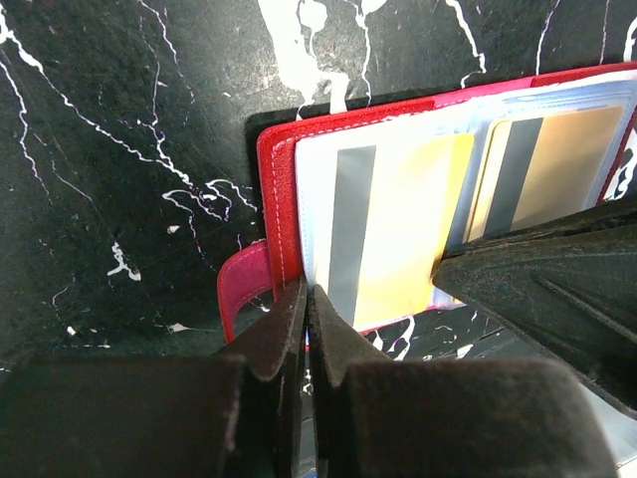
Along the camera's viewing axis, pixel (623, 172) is 18.9 centimeters out.
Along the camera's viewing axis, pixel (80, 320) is 12.8 centimeters out.
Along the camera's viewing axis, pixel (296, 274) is 14.2 centimeters out.
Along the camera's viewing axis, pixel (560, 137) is 14.8 centimeters out.
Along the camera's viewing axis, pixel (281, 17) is 10.0 centimeters out.
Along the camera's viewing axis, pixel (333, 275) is 14.9 centimeters out.
